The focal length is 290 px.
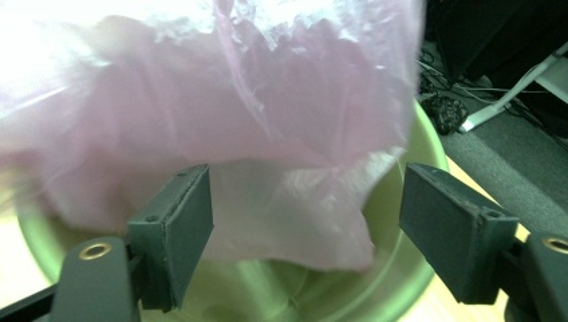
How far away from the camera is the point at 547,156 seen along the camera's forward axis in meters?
1.553

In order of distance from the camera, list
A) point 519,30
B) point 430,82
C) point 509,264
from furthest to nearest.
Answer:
point 430,82, point 519,30, point 509,264

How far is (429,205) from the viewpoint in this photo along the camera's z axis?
8.9 cm

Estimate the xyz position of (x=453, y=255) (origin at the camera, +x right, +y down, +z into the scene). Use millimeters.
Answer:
(45, 25, 77)

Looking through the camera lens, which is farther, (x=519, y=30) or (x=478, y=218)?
(x=519, y=30)

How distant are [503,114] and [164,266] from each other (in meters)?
2.102

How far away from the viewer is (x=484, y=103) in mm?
1666

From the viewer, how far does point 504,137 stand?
1574 mm

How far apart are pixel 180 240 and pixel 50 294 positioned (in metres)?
0.028

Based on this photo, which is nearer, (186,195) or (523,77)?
(186,195)

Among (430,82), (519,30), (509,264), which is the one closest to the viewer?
(509,264)

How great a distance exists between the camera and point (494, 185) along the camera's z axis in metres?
1.359

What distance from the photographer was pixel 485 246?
2.72 inches

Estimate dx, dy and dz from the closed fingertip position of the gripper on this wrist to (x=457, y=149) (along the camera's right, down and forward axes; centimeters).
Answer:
(86.0, -6.3, 133.3)

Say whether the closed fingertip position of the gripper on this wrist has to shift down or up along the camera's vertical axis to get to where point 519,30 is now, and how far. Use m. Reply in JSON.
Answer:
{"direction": "up", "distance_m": 0.619}

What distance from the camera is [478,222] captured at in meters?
0.069

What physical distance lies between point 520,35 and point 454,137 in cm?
57.4

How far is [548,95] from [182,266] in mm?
2160

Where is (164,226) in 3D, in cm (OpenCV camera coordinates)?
(-2.8, 1.5, 6.9)

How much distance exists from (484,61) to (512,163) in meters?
0.566

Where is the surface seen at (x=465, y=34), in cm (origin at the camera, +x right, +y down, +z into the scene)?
(95.1, -66.1, 150.8)

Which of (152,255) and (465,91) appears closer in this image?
(152,255)

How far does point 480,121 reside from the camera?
1558 mm

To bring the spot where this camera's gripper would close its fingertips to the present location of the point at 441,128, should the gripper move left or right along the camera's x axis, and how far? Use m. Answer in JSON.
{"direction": "right", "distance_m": 0.780}

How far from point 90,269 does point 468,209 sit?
8.7 cm

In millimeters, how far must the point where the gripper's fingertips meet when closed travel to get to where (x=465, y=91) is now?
1932

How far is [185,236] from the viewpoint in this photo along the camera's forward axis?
0.264 feet
